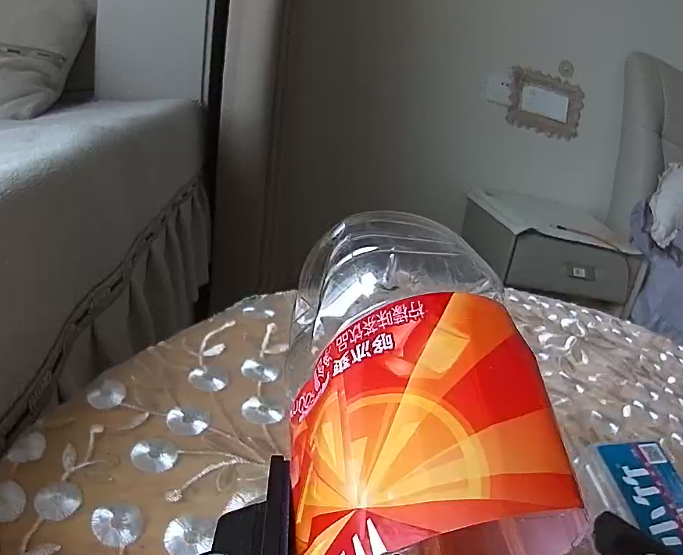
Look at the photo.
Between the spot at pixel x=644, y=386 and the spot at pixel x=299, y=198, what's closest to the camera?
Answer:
The spot at pixel x=644, y=386.
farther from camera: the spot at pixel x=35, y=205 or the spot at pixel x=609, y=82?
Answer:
The spot at pixel x=609, y=82.
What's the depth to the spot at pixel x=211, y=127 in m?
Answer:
0.901m.
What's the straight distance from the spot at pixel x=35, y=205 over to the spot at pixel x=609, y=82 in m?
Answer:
1.641m.
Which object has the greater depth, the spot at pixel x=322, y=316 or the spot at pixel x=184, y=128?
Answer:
The spot at pixel x=184, y=128.
